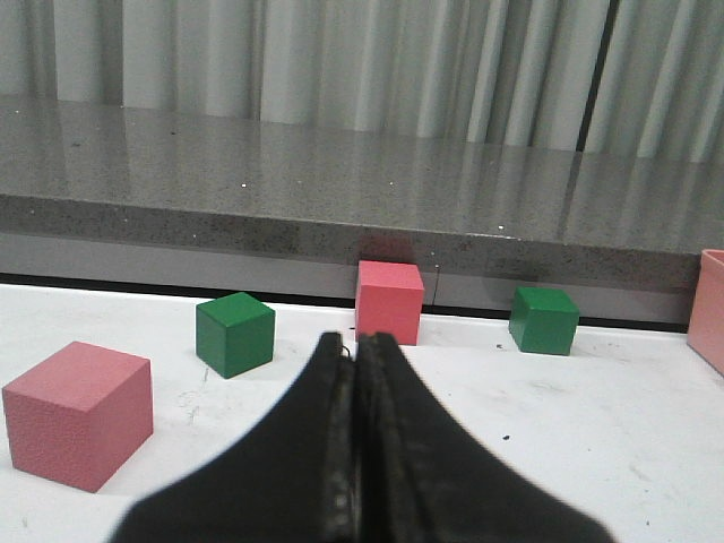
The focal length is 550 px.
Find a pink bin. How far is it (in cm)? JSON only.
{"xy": [705, 338], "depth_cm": 55.5}
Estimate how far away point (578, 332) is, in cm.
59.2
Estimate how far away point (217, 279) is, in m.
0.58
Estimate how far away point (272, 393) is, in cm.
44.0
